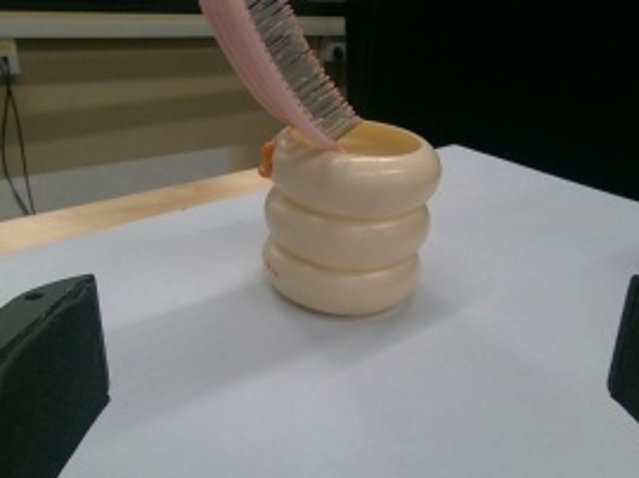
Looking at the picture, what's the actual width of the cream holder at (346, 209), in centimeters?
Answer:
9.6
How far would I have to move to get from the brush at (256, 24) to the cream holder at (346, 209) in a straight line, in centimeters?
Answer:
9.9
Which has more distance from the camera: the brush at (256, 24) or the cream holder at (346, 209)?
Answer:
cream holder
